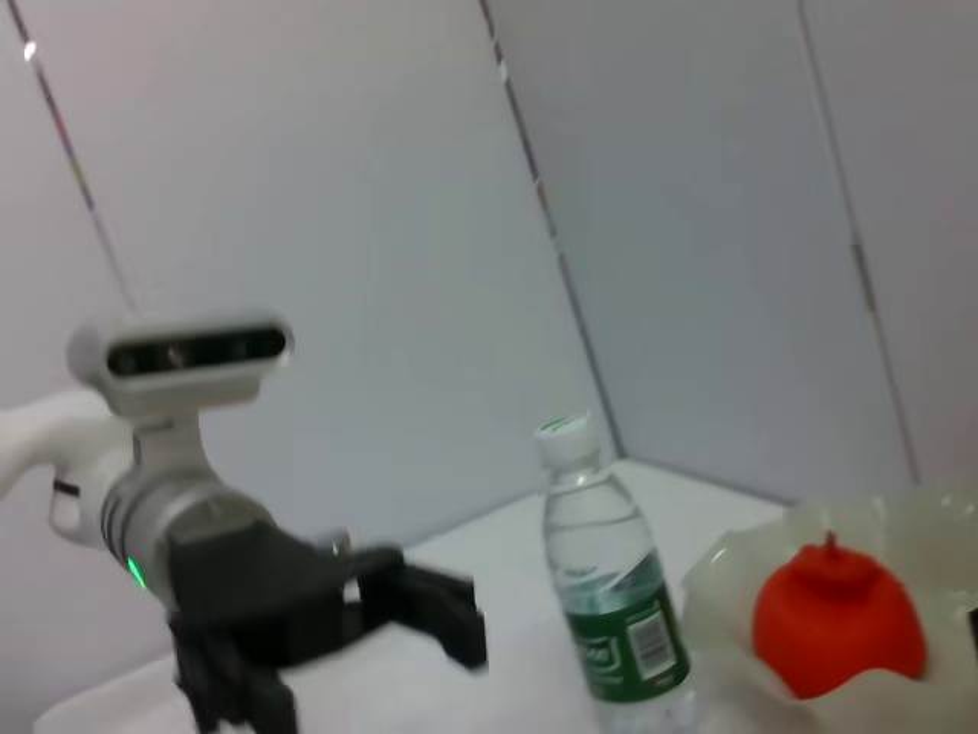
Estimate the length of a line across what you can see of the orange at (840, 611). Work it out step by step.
Physical size ≈ 7.9 cm
Edges: (753, 628), (909, 598)
Apparent size = √((909 - 753)² + (628 - 598)²) = 159 px
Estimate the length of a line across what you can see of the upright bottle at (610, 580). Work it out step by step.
Physical size ≈ 5.8 cm
Edges: (556, 596), (662, 566)
Apparent size = √((662 - 556)² + (596 - 566)²) = 110 px
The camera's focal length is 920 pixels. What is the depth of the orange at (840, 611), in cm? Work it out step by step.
Depth = focal length · physical size / apparent size = 920 · 7.9 / 159 = 45.7 cm
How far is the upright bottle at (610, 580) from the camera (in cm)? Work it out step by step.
Depth = focal length · physical size / apparent size = 920 · 5.8 / 110 = 48.5 cm
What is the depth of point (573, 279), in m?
0.91
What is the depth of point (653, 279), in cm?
78.4
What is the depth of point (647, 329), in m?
0.83
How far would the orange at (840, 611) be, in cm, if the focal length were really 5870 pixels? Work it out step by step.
Depth = focal length · physical size / apparent size = 5870 · 7.9 / 159 = 291.7 cm
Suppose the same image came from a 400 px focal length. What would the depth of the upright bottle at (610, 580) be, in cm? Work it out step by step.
Depth = focal length · physical size / apparent size = 400 · 5.8 / 110 = 21.1 cm
